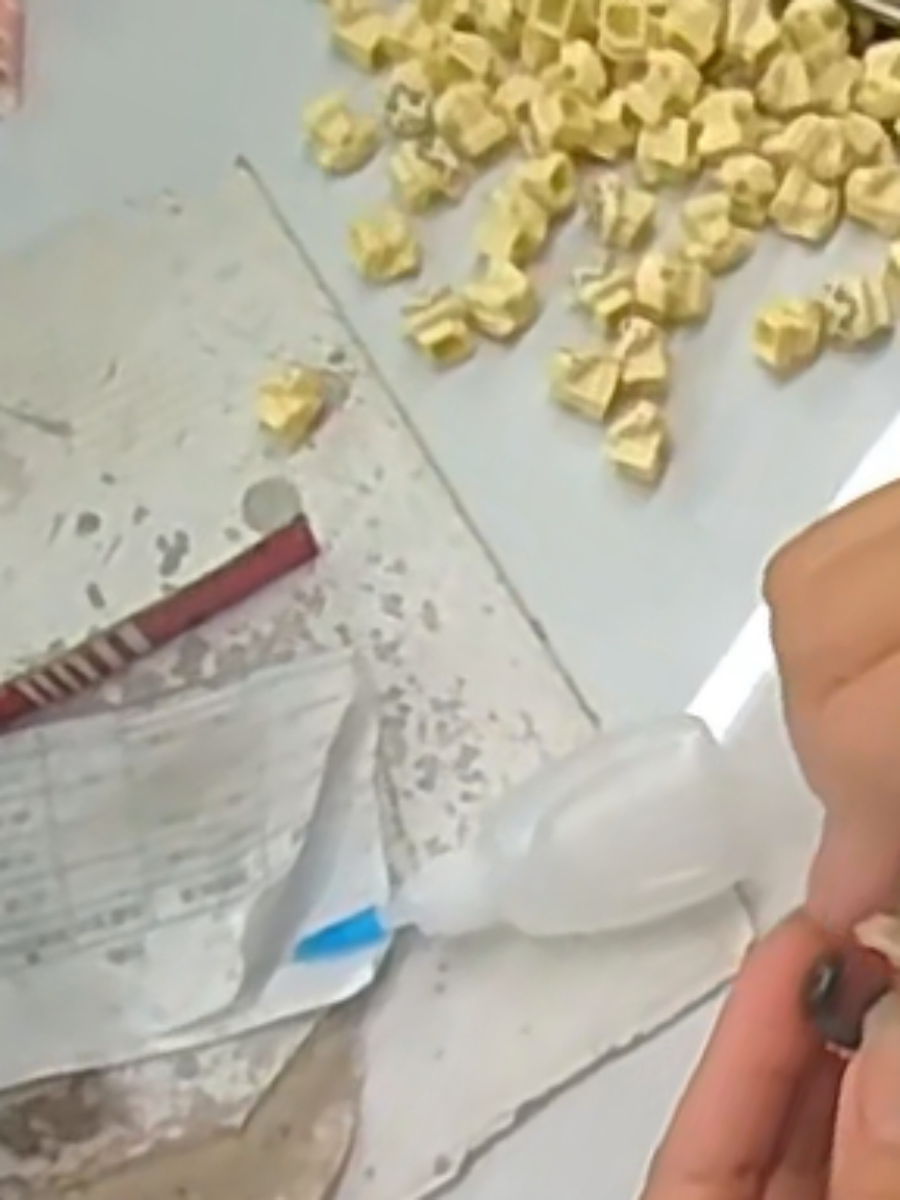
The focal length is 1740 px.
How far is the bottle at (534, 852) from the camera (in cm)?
33.9
